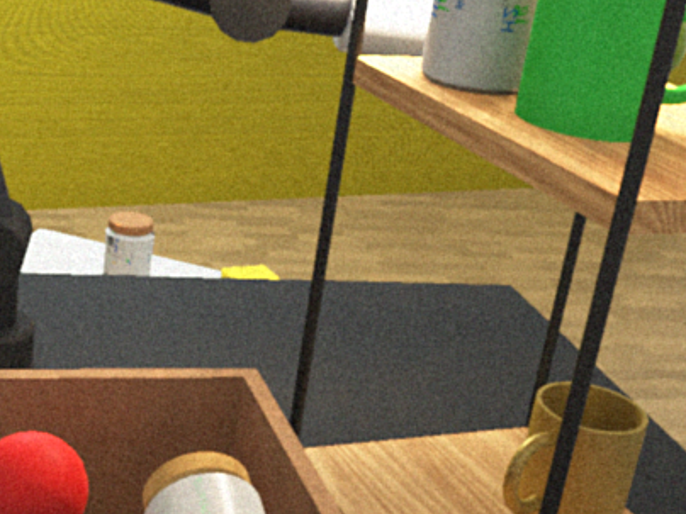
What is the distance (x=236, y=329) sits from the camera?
116.7cm

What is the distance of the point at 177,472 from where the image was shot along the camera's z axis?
0.643m

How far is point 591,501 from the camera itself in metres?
0.871

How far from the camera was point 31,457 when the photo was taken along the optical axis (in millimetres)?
680

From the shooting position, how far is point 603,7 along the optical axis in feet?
2.275

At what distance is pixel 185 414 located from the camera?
2.639ft

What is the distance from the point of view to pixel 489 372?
1167 millimetres

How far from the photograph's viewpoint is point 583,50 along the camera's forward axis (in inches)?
27.67
